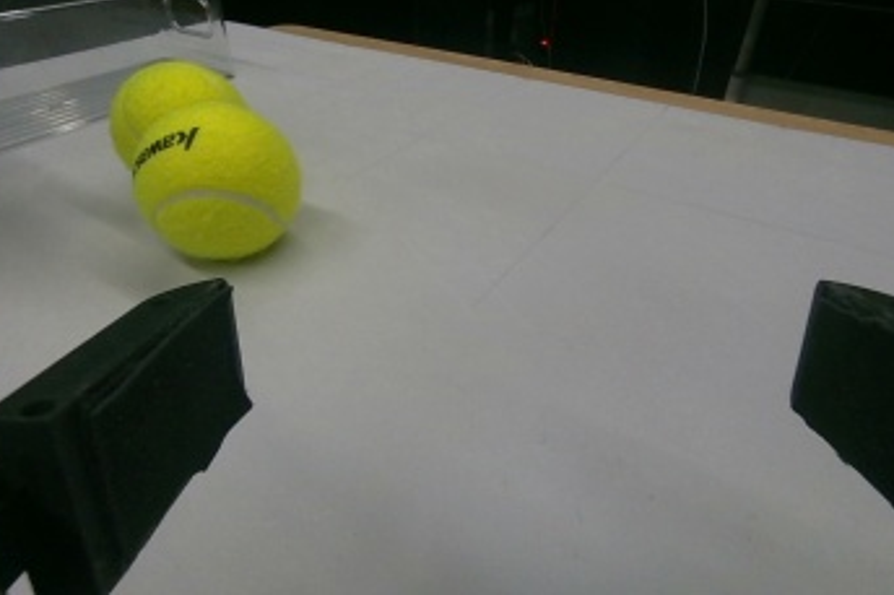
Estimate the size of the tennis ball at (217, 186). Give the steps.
True size ≈ 6.2 cm
Endpoints: (217, 102), (217, 258)
Apparent size = 258 − 102 = 156 px
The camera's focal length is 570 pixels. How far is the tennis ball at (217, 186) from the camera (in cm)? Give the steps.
Distance = focal length × true size / apparent size = 570 × 6.2 / 156 = 22.7 cm
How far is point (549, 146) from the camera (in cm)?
35.5
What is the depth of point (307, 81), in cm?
45.5
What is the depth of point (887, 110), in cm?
137.8
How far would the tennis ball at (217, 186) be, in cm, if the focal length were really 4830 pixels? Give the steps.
Distance = focal length × true size / apparent size = 4830 × 6.2 / 156 = 192.0 cm
